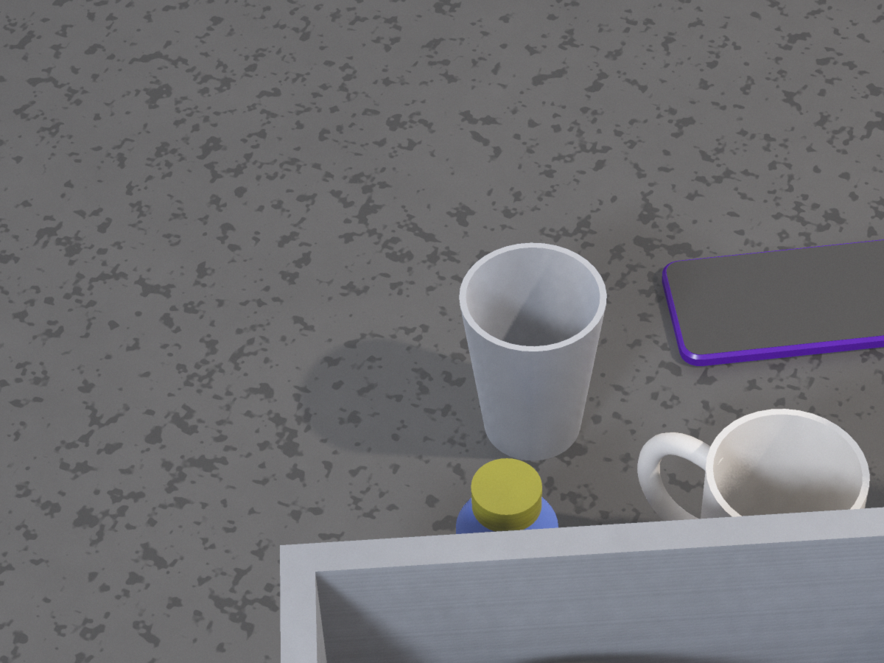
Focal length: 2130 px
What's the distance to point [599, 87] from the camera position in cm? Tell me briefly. The z-distance from the camera to point [599, 87] is 120.6cm.
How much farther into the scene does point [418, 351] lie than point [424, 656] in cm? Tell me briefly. Along the optical axis, point [418, 351] lies beyond point [424, 656] by 18.5cm.
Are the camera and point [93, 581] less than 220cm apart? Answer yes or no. Yes.
